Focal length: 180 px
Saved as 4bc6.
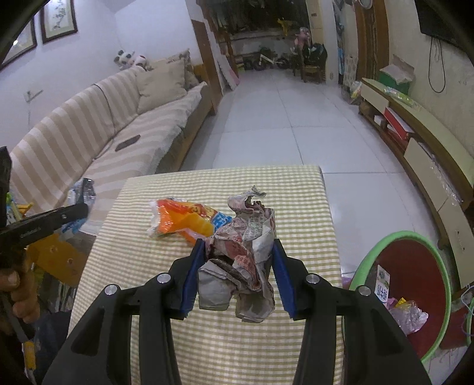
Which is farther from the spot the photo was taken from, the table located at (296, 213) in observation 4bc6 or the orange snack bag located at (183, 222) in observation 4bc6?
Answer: Between the table located at (296, 213) in observation 4bc6 and the orange snack bag located at (183, 222) in observation 4bc6, the object deeper in the scene is the table.
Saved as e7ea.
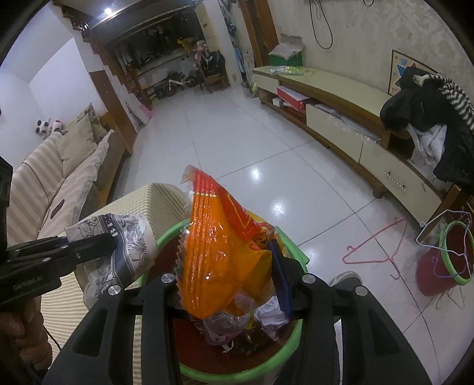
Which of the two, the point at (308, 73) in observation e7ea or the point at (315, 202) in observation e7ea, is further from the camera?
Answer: In terms of distance to the camera, between the point at (308, 73) in observation e7ea and the point at (315, 202) in observation e7ea the larger belongs to the point at (308, 73) in observation e7ea.
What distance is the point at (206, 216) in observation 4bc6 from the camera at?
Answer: The distance from the camera to the point at (206, 216) in observation 4bc6 is 295 mm.
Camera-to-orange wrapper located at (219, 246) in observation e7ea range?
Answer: The camera is separated from the orange wrapper located at (219, 246) in observation e7ea by 86 mm.
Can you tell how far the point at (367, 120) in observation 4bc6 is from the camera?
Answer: The depth at the point at (367, 120) in observation 4bc6 is 1339 mm.
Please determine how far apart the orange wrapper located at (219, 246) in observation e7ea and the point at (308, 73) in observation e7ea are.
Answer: The orange wrapper located at (219, 246) in observation e7ea and the point at (308, 73) in observation e7ea are 1429 mm apart.
